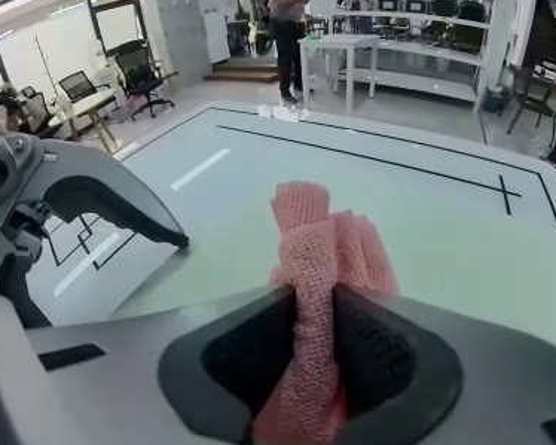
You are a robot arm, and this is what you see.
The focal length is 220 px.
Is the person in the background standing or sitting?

The person is standing.

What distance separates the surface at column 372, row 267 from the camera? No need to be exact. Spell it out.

eleven centimetres

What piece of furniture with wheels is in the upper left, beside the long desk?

A black office chair

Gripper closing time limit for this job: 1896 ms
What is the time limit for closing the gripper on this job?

1896 ms

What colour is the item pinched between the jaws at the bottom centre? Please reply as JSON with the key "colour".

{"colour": "pink"}

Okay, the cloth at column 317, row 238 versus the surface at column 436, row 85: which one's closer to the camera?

the cloth at column 317, row 238

